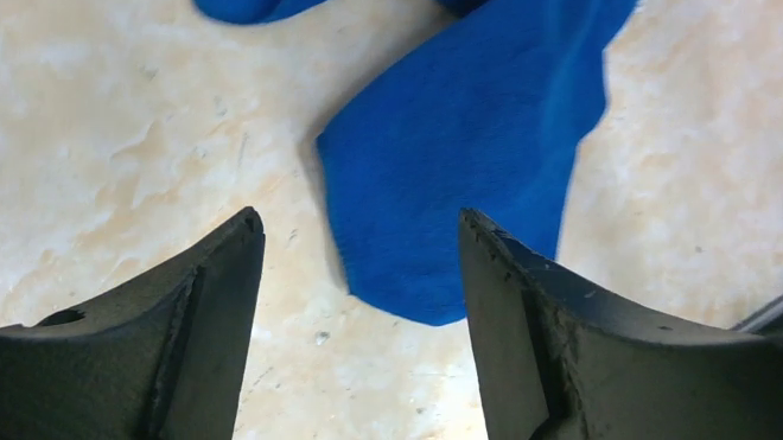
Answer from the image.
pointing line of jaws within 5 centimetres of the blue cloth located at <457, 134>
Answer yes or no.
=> No.
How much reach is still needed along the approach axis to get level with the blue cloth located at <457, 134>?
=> About 10.6 centimetres.
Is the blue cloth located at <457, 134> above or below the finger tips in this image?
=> Above.
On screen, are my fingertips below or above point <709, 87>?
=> Below.
